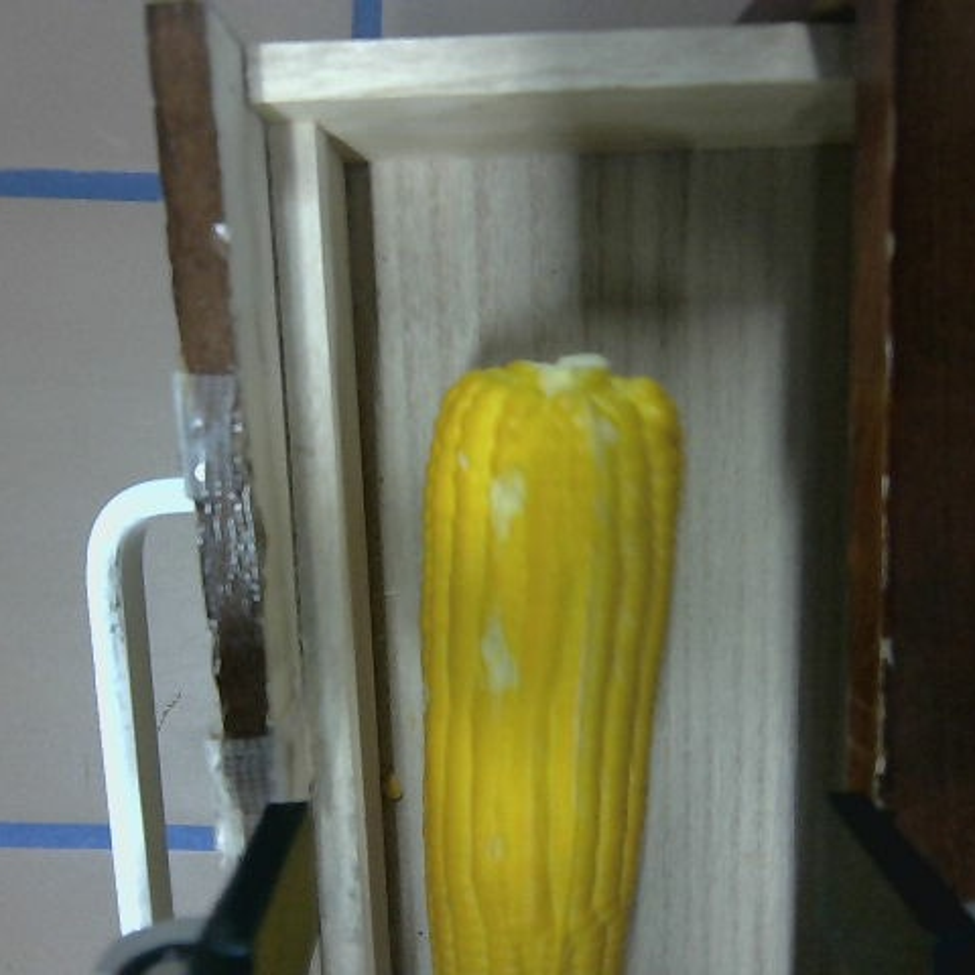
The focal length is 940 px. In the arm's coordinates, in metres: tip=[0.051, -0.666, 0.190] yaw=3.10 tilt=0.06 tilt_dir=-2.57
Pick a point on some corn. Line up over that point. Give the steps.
Corn: at (555, 458)
Where the gripper would land: (543, 770)
Error right in the picture ≈ 0.002 m
Error up in the picture ≈ 0.063 m
Picture right, in the arm's axes = (cos(yaw), sin(yaw)) = (cos(3.10), sin(3.10)) = (-0.999, 0.042)
Picture up, in the arm's axes = (-sin(yaw), cos(yaw)) = (-0.042, -0.999)
Move = error right * picture right + error up * picture up = 0.002 * (-0.999, 0.042) + 0.063 * (-0.042, -0.999) = (-0.005, -0.063) m
Target = tip + move = (0.051, -0.666) + (-0.005, -0.063) = (0.046, -0.729) m
Length of the move = sqrt((-0.005)^2 + (-0.063)^2) = 0.063 m
Lined up to begin with (within 0.02 m)? 0.063 >= 0.02, so no
